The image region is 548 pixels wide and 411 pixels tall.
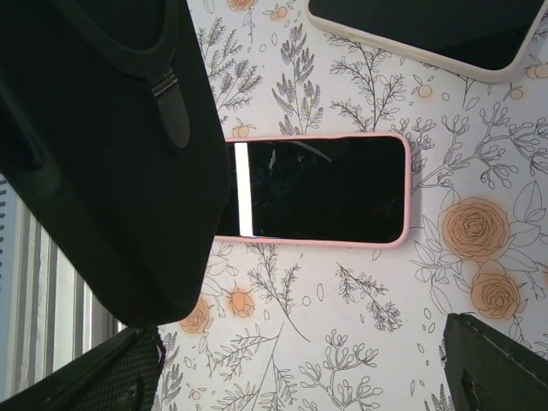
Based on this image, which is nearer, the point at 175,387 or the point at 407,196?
the point at 407,196

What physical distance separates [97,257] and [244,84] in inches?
9.79

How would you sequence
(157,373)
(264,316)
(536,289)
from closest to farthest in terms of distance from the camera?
(157,373) < (536,289) < (264,316)

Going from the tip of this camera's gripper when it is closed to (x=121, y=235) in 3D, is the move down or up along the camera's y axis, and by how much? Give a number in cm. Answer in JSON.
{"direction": "up", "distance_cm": 3.0}

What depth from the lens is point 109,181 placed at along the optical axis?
64 millimetres

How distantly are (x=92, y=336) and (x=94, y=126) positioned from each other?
0.951ft

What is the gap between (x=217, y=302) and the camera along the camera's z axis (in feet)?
0.89

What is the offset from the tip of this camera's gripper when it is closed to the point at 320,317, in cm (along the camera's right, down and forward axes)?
(2.3, 3.9, 14.7)

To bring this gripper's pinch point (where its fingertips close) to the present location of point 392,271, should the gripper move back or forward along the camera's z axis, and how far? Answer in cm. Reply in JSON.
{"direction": "forward", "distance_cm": 13.5}

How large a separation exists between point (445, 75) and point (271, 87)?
125 millimetres

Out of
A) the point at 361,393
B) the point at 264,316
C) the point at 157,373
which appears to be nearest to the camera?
the point at 157,373

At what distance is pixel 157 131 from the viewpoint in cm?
8.2

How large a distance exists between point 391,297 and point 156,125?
0.19 m

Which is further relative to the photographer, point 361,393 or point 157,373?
point 361,393

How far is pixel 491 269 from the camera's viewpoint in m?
0.21

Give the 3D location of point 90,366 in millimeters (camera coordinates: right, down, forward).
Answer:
(-35, 31, 72)

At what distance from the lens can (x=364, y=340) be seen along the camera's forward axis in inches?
9.03

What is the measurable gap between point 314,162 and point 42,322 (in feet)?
0.88

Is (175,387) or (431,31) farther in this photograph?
(175,387)

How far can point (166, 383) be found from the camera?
0.899 ft

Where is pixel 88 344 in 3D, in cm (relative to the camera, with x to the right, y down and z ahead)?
(-14.8, 11.2, 30.2)

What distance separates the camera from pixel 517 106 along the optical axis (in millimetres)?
218

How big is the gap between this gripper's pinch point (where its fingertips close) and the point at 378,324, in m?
0.15

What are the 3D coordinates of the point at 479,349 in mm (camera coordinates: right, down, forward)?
(45, 31, 76)

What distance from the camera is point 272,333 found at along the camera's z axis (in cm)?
25.1

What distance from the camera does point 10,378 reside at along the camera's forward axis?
32.0cm

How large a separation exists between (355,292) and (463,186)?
0.10 meters
